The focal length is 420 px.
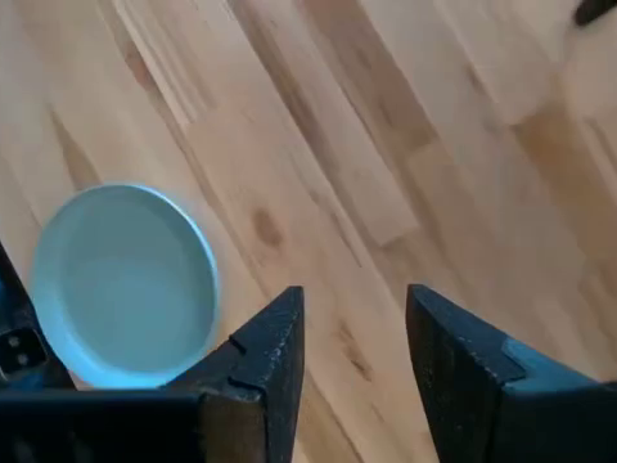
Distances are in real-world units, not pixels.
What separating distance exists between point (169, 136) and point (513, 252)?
0.29 m

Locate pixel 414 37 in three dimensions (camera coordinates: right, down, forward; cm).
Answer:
(7.8, -14.3, 30.4)

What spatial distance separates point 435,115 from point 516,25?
81 mm

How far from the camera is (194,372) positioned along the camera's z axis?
6.3 cm

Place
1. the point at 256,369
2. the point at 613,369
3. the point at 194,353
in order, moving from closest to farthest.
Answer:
the point at 256,369 < the point at 613,369 < the point at 194,353

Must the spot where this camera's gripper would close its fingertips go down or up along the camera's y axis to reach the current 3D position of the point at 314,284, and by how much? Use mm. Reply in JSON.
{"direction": "down", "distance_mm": 25}

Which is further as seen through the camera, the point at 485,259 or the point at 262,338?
the point at 485,259

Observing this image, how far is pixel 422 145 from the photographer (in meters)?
0.31

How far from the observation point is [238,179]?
13.71 inches

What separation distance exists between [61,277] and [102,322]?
0.06m

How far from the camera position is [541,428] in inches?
2.03

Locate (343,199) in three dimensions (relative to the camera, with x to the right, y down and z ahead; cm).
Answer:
(2.8, -2.5, 32.7)

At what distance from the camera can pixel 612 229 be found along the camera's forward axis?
282 millimetres

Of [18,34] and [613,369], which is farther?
[18,34]

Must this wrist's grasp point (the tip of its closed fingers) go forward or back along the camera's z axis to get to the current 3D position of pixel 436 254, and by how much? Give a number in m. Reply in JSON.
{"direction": "forward", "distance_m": 0.204}

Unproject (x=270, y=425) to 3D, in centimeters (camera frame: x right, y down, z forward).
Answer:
(-0.5, 2.8, 6.1)

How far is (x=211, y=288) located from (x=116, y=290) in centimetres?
10.0

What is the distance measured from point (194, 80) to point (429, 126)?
0.20 meters

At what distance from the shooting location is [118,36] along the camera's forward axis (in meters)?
0.37

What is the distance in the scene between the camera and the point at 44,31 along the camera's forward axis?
386 millimetres

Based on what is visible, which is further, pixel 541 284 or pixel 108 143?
pixel 108 143

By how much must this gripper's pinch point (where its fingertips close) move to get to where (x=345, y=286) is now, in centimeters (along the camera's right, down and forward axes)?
(1.6, 2.5, 22.4)

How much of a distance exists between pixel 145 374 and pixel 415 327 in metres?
0.36

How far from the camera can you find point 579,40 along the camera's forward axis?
0.911ft

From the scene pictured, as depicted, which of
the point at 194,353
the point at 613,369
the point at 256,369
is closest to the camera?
the point at 256,369

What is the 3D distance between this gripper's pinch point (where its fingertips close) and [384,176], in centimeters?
22.3

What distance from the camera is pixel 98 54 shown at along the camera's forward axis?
0.37 metres
